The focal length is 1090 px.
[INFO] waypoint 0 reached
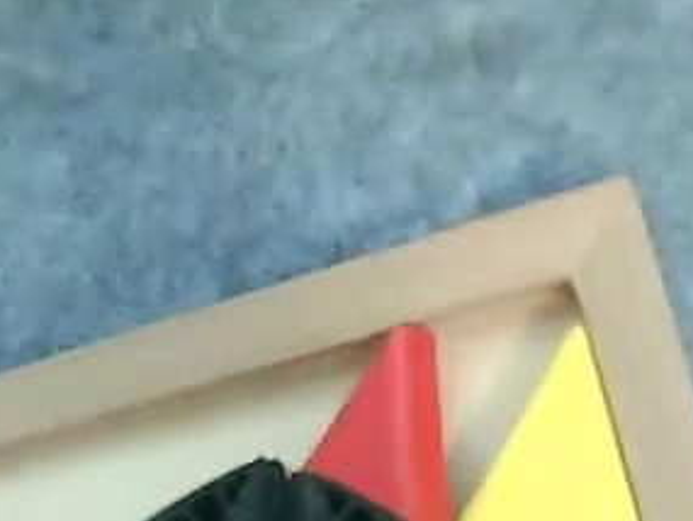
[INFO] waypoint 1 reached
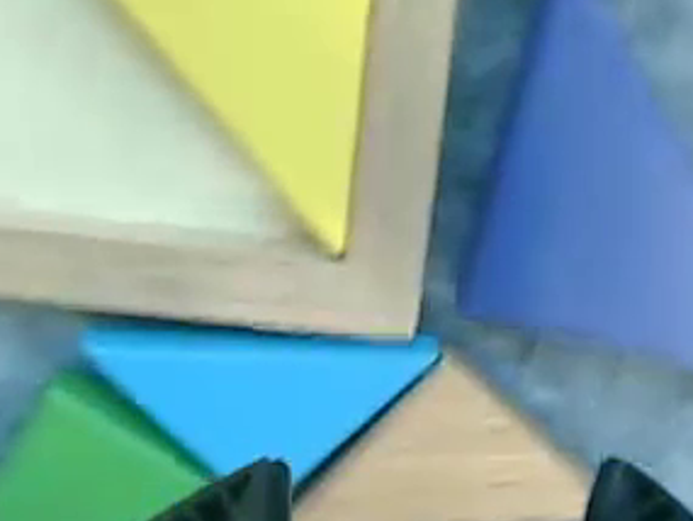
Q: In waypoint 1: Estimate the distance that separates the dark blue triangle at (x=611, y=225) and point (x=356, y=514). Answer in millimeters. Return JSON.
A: {"value_mm": 53}
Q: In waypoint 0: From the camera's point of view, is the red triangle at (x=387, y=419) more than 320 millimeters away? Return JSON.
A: {"value": false}
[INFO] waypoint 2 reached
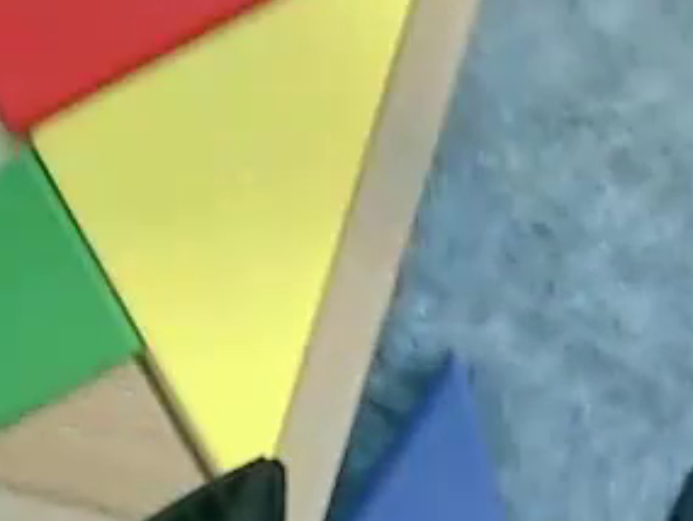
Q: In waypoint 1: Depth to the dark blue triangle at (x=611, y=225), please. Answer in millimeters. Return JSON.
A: {"value_mm": 138}
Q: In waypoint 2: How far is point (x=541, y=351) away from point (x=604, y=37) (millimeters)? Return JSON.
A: {"value_mm": 53}
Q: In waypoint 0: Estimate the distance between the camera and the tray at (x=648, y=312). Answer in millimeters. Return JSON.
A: {"value_mm": 130}
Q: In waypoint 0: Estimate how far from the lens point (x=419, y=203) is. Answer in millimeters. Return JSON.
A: {"value_mm": 147}
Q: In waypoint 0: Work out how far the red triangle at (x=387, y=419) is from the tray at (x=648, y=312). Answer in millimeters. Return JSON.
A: {"value_mm": 34}
